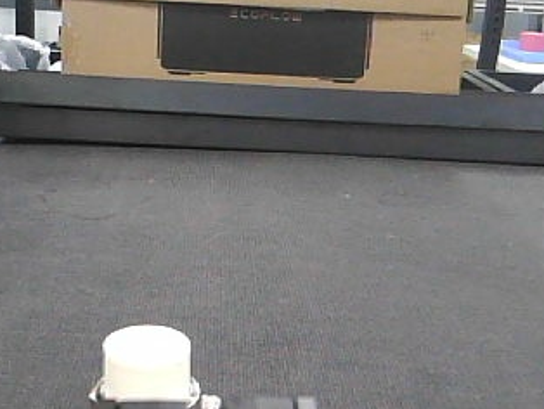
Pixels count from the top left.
Could you estimate how far the spot at pixel 33,302 is from the camera (cm)? Digits only.
=> 54.3
Which sits closer to the camera, the spot at pixel 428,302 or the spot at pixel 539,201, in this frame?
=> spot at pixel 428,302
Along the viewing direction, how far away is the spot at pixel 362,318 (cm)? Digits only.
=> 55.6
Find the depth of the spot at pixel 425,212. In cm, please. Digits only.
=> 79.0
What is the distance between the camera and the spot at pixel 78,193 (cm)? Digits only.
=> 78.1
depth of the spot at pixel 408,201
In cm, please. Digits only.
=> 81.8
Please determine how far apart the spot at pixel 428,302 and the spot at pixel 362,318 are. In cm, please. Digits only.
=> 5.8
